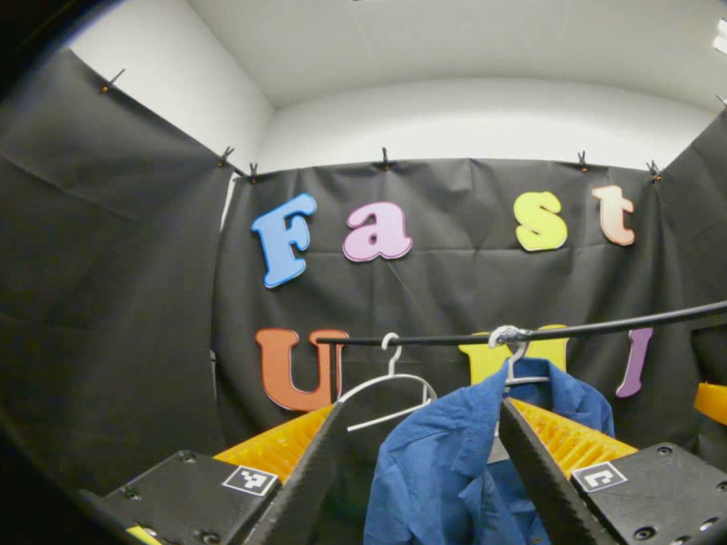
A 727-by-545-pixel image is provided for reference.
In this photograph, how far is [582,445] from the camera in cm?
7.5

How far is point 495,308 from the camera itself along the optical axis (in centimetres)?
78.0

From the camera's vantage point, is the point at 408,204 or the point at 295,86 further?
the point at 295,86

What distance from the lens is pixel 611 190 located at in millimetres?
727

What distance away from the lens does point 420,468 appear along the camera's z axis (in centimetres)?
31.3

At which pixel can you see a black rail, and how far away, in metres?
[626,324], 0.254 metres

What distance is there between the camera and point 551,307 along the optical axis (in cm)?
75.0

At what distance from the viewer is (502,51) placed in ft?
4.557

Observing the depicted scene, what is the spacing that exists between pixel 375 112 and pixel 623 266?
74.88 inches

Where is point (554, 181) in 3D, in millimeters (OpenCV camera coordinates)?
(641, -365, 842)

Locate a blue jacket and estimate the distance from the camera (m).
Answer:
[436,485], 0.292 m

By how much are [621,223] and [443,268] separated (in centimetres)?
62.2

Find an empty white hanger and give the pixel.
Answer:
[389,390]

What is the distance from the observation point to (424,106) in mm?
1758

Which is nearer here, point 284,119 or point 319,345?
point 319,345

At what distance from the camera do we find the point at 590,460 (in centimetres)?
6.5

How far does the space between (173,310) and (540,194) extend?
3.980ft

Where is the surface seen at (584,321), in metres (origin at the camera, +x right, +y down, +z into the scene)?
(0.625, 0.166, 0.689)

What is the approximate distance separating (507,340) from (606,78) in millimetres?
2371

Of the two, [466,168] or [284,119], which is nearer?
[466,168]
